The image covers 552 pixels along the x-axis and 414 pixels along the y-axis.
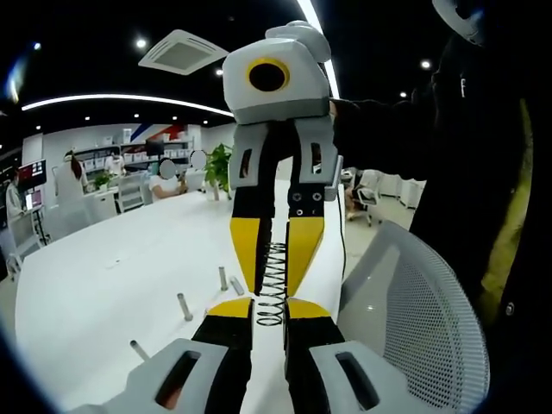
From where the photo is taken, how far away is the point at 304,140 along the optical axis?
125 millimetres

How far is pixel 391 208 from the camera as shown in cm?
391.4

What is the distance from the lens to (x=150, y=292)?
309 millimetres

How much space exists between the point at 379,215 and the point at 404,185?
5.219 feet

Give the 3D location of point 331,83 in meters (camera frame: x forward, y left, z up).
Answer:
(2.723, -1.172, 2.551)

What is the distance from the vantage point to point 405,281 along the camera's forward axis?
195mm

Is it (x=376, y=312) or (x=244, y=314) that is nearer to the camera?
(x=244, y=314)

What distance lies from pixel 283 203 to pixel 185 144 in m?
6.319

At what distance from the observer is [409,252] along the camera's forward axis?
0.218 metres

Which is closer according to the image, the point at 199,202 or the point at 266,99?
the point at 266,99

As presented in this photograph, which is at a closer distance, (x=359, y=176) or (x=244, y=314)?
(x=244, y=314)

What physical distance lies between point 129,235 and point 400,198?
5.685 m

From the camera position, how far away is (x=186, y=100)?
3.660 meters

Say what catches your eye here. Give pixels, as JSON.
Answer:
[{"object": "coiled steel-wire spring", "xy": [272, 274]}]

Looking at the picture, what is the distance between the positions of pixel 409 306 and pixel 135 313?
45.6 centimetres

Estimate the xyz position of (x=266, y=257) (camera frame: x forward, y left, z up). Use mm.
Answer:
(114, 3, -28)

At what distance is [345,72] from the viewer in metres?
2.576

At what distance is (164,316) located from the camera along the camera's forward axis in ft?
0.842
